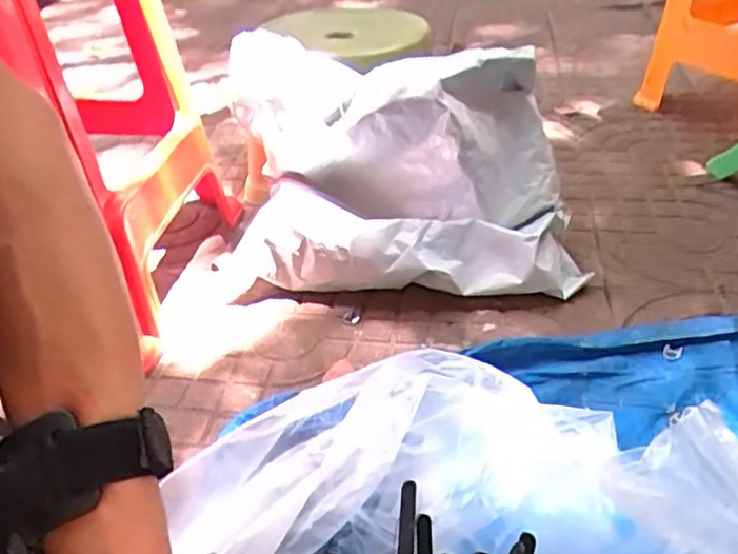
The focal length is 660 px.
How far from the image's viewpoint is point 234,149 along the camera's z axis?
108.6cm

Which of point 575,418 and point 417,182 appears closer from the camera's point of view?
point 575,418

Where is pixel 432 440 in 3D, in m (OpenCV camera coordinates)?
(0.046, 0.118, 0.474)

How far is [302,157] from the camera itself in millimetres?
805

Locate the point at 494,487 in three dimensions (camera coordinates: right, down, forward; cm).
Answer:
(8.7, 14.7, 45.8)

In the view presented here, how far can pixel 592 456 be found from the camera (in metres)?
0.425

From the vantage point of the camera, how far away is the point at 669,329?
710 mm

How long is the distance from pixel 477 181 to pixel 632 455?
0.479 metres

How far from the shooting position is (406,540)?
1.419 feet

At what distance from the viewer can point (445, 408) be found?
0.467m

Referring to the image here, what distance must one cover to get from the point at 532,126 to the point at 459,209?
0.470ft

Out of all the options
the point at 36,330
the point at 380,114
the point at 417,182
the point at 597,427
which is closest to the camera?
the point at 36,330

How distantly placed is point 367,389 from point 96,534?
0.269 meters

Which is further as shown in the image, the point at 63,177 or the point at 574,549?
the point at 574,549

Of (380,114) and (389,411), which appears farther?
(380,114)

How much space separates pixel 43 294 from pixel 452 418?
307 mm

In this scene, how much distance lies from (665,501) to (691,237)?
0.586m

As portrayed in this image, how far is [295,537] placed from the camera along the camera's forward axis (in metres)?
0.426

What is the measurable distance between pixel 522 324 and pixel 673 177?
1.348ft

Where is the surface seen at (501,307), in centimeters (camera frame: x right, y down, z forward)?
(15.6, 3.5, 76.9)

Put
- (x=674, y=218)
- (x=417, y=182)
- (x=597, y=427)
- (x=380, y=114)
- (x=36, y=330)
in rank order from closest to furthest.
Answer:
(x=36, y=330) → (x=597, y=427) → (x=380, y=114) → (x=417, y=182) → (x=674, y=218)

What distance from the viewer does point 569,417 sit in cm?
44.7

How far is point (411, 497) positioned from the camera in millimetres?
457
